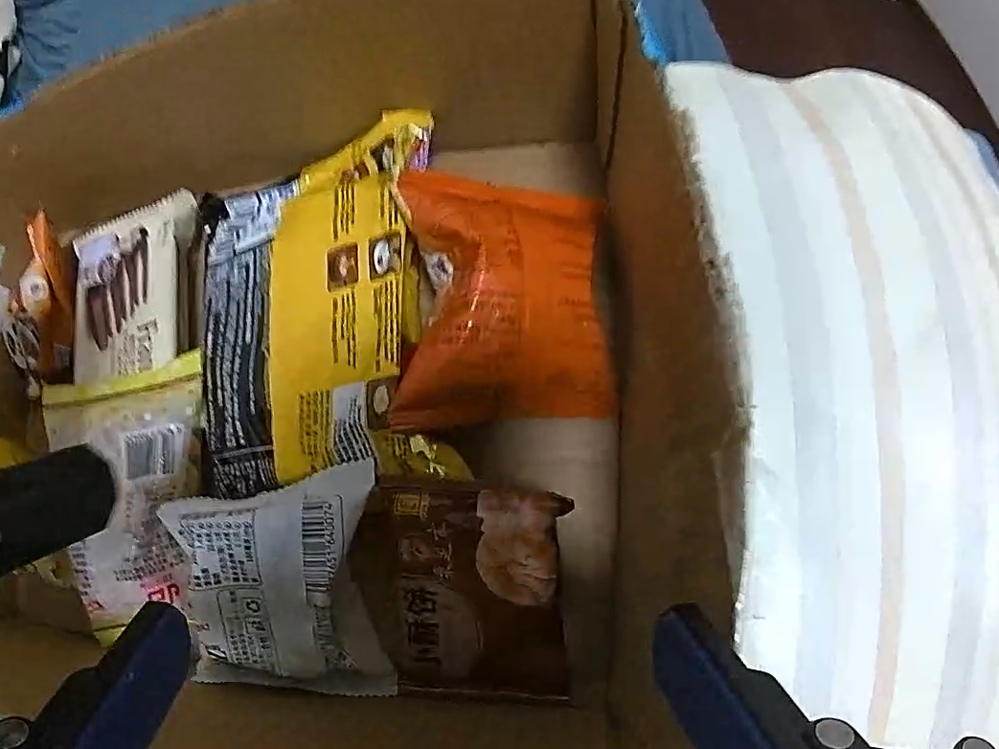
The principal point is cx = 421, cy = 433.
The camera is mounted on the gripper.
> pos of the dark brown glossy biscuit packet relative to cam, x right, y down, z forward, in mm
(19, 53, 210)
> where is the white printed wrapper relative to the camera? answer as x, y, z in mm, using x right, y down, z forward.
(-55, 55, 211)
